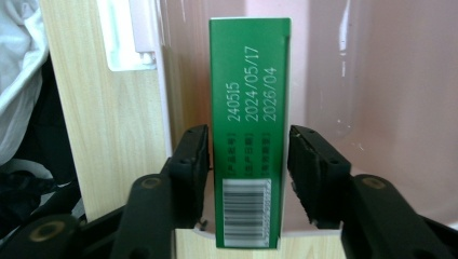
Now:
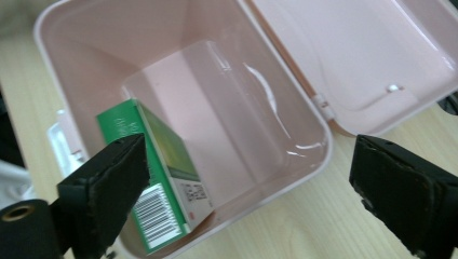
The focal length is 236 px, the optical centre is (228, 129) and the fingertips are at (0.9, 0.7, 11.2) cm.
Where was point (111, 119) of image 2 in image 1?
[237, 42]
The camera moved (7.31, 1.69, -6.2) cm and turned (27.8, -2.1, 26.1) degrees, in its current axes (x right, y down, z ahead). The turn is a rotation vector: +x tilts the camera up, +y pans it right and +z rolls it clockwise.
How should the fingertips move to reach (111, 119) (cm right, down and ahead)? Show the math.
In image 1: (237, 42)
Lens distortion: small
With the camera's turn undone = (237, 42) rotated by (-27.8, 2.1, -26.1) degrees = (233, 159)
Parallax in x = 233 - 111 = 122 px
Pixels from centre = 233 - 228 = 5 px
Depth = (focal length × move right - pixels from centre × move ahead) / parallax = (236 × 7.31 - 5 × (-6.2)) / 122 = (1725.16 - (-31)) / 122 = 1756.16 / 122 = 14.4 cm
Right of the camera = (x - centre x) × depth / focal length = (111 - 228) × 14.4 / 236 = -7.1 cm
Down from the camera = (y - centre y) × depth / focal length = (119 - 129) × 14.4 / 236 = -0.6 cm
From the fingertips = (right, down, depth) - fingertips = (-7.1, -0.6, 14.4) - (0.9, 0.7, 11.2) = (-8.0, -1.3, 3.2) cm
If I closed now, would that point be between the fingertips? no
